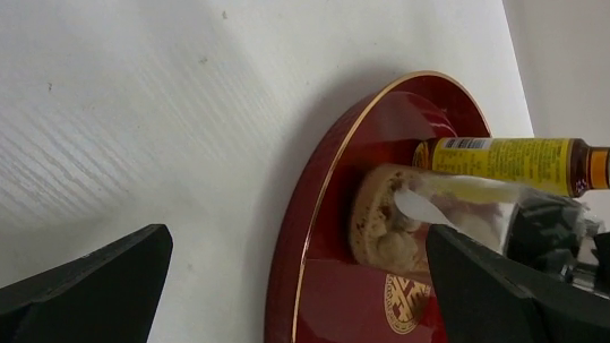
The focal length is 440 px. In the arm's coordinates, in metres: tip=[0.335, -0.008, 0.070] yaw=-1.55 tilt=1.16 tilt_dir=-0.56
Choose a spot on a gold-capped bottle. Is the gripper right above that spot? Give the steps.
Gold-capped bottle: pixel (572, 168)
Going straight down, the gripper lands at: (194, 224)
Error right in the image ≈ 0.183 m
Error up in the image ≈ 0.025 m
Image right, in the arm's axes = (cos(yaw), sin(yaw)) = (cos(-1.55), sin(-1.55)) = (0.021, -1.000)
Image up, in the arm's axes = (-sin(yaw), cos(yaw)) = (1.000, 0.021)
Move = error right × image right + error up × image up = 0.183 × (0.021, -1.000) + 0.025 × (1.000, 0.021) = (0.029, -0.182) m
Goal = tip + move = (0.335, -0.008) + (0.029, -0.182) = (0.364, -0.190) m
Distance to move = √(0.029² + (-0.182)²) = 0.184 m
Lined up (within 0.02 m)? 0.184 ≥ 0.02, so no
